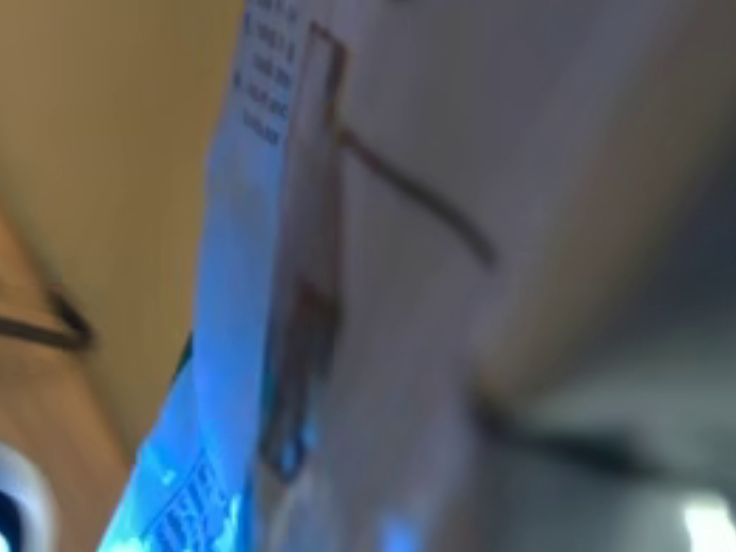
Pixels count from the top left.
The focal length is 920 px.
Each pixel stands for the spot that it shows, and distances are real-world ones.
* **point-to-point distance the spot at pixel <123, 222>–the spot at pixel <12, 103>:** 5 cm
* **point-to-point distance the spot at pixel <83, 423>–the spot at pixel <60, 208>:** 8 cm
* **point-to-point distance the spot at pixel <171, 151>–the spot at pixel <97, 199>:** 3 cm
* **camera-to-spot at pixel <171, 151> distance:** 26 cm
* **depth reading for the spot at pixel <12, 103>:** 26 cm
